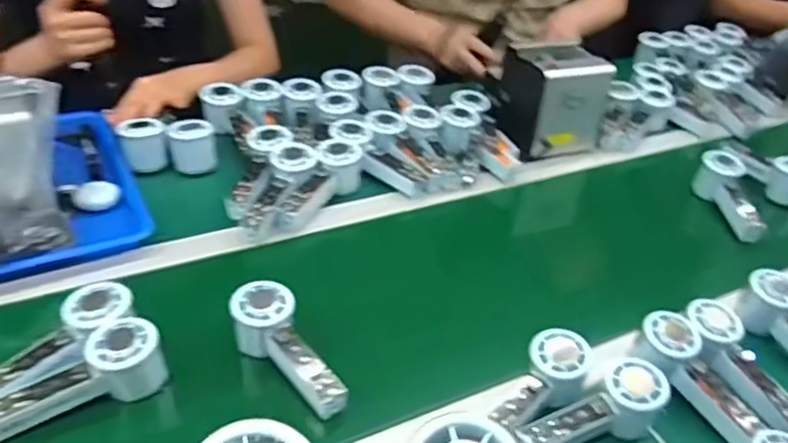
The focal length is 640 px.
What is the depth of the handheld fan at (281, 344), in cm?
61.7
